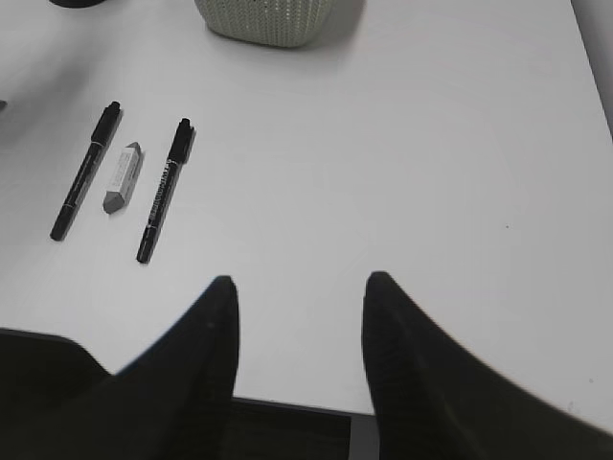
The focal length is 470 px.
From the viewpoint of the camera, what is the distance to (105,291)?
0.340m

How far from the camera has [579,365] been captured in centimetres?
33.3

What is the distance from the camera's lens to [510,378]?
32.6 cm

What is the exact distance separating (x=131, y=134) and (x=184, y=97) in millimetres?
62

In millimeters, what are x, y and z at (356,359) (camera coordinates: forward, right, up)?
(326, 34, -102)

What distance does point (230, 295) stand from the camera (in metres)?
0.104

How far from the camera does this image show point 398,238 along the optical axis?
0.377 metres

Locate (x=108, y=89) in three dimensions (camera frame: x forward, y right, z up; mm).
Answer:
(442, -186, 114)

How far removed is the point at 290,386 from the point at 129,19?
40.4 centimetres

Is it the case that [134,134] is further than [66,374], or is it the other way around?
[134,134]

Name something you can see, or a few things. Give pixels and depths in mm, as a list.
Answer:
- eraser [122,177]: 375 mm

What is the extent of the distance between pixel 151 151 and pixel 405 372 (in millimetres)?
366

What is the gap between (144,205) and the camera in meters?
0.379

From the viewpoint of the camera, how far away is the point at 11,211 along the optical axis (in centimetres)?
37.0

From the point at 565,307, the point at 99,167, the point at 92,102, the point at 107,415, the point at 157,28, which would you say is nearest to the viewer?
the point at 107,415

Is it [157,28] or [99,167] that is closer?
[99,167]

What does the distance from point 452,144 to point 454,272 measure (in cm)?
12.9

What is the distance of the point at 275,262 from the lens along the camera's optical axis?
360 millimetres
